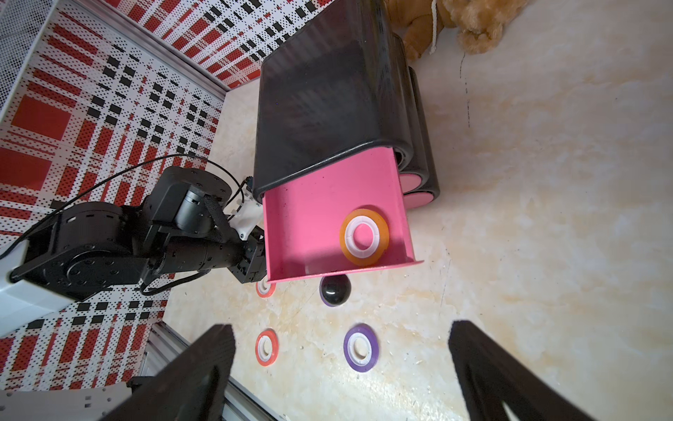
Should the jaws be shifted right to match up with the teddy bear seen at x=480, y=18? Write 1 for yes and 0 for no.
1

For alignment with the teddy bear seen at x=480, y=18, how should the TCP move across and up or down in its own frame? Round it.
Right by 19 centimetres, up by 16 centimetres.

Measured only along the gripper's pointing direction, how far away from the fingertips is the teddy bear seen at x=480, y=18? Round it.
About 34 centimetres.

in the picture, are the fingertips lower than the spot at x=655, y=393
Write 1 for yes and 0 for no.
0.

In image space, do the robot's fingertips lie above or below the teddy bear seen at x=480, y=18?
Below.

